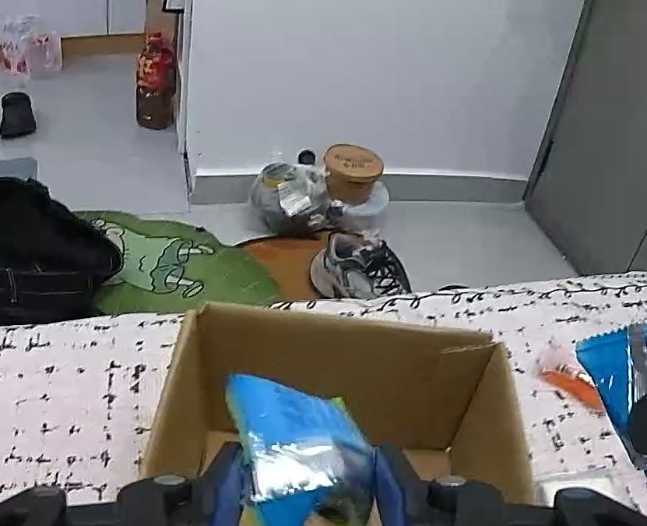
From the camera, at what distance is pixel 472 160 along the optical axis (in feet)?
4.941

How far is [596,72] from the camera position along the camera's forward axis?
1275mm

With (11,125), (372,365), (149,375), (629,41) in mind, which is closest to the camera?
(372,365)

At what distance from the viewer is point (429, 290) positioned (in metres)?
1.244

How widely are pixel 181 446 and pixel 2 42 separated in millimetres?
2297

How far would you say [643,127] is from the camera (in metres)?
1.139

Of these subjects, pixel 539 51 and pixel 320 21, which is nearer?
pixel 320 21

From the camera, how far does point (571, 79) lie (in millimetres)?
1366

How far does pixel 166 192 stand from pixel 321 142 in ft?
1.308

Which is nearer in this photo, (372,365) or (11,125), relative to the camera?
(372,365)

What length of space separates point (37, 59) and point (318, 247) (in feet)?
4.765

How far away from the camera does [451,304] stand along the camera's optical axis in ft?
1.440

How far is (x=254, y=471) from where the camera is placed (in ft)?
0.412

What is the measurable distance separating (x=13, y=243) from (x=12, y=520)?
0.930m

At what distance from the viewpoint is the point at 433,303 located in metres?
0.437

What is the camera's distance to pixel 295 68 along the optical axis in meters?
1.264

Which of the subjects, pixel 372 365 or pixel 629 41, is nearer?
pixel 372 365

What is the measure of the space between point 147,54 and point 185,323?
146.2cm

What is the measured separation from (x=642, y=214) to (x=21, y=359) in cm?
124.4

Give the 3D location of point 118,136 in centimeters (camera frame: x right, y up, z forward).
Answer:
(-59.0, 37.5, 158.7)

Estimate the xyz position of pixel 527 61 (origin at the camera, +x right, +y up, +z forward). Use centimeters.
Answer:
(51.4, 51.7, 134.5)

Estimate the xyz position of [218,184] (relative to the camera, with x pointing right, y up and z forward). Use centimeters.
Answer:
(-24.8, 18.9, 135.6)

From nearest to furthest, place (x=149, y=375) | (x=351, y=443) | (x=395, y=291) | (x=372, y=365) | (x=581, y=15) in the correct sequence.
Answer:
(x=351, y=443), (x=372, y=365), (x=149, y=375), (x=395, y=291), (x=581, y=15)
